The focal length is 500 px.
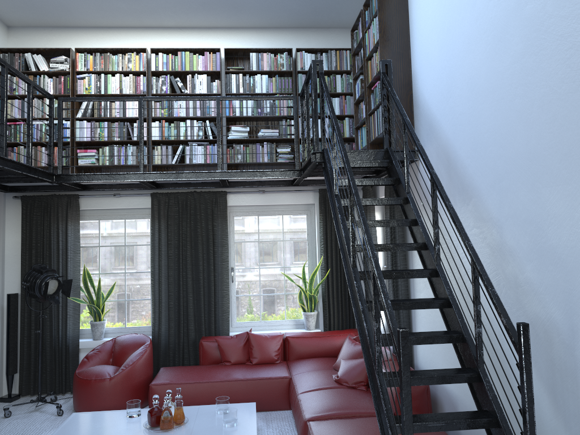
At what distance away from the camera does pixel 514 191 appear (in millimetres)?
2877

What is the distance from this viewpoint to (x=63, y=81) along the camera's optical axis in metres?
6.08

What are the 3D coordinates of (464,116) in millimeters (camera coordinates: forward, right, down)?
(3520, 1221, -564)

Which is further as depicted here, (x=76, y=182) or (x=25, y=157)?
(x=25, y=157)

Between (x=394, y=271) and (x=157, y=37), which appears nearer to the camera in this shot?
(x=394, y=271)

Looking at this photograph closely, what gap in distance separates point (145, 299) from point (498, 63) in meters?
4.96

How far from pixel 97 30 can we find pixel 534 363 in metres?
6.10

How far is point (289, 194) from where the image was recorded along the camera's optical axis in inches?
254

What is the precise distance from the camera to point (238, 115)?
6.20m

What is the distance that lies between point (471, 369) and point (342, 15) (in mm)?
4747

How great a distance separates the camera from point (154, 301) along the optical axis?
20.1 ft

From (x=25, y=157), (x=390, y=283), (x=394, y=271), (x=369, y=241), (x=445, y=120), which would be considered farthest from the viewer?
(x=25, y=157)

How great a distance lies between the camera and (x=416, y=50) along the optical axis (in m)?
4.46

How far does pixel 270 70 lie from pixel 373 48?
1.78 metres

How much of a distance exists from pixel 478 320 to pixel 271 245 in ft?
13.1

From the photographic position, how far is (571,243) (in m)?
2.38

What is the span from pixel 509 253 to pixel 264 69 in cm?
417

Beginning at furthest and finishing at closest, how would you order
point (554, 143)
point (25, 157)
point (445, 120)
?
1. point (25, 157)
2. point (445, 120)
3. point (554, 143)

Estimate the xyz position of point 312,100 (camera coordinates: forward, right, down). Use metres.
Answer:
(4.46, 0.20, -0.86)

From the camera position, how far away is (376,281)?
2.70 metres

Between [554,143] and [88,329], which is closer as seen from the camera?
[554,143]

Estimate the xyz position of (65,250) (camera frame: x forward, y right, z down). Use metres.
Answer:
(6.04, -2.70, 0.64)

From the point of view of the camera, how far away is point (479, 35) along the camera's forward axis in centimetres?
326
